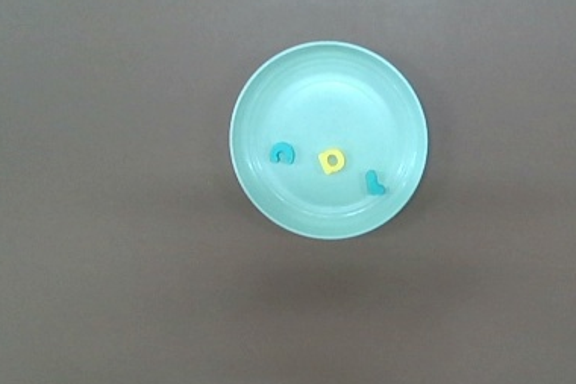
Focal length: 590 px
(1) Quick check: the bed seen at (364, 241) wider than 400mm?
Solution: Bed not visible.
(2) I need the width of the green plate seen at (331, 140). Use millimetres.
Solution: Roughly 198mm.
